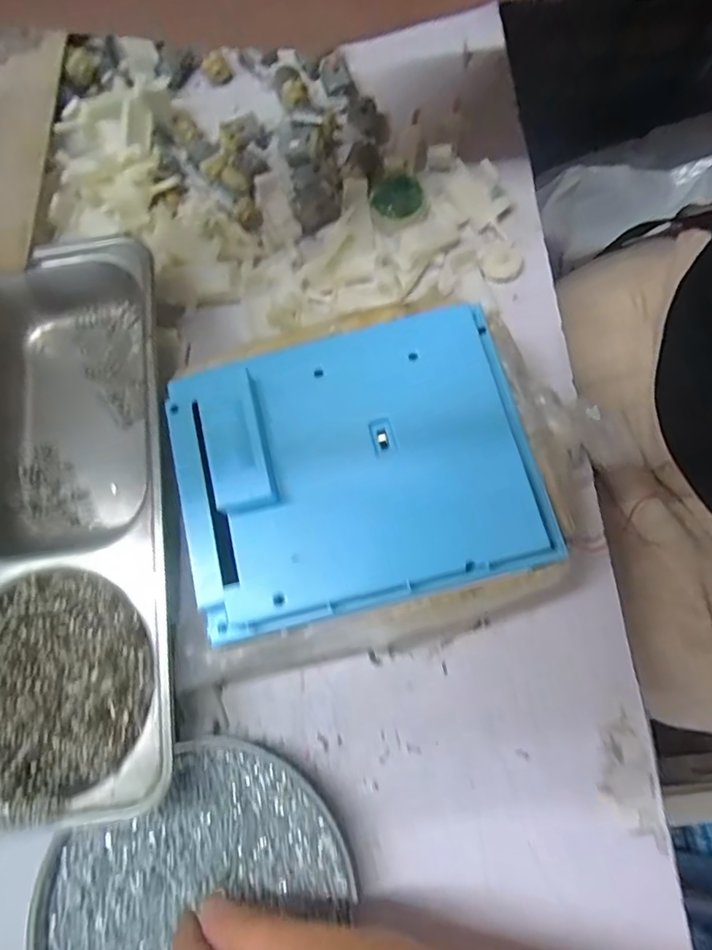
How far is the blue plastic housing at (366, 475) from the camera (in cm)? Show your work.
Edge pixels: (186, 544), (526, 430)
Actual size ≈ 16.4 cm
Apparent size = sqrt((526 - 186)^2 + (544 - 430)^2) = 359 px
Focal length ≈ 560 px
Depth = focal length * actual size / apparent size = 560 * 16.4 / 359 = 25.6 cm
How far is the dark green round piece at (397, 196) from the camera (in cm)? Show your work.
Edge pixels: (369, 198), (425, 198)
Actual size ≈ 3.3 cm
Apparent size = 425 - 369 = 56 px
Depth = focal length * actual size / apparent size = 560 * 3.3 / 56 = 33.0 cm
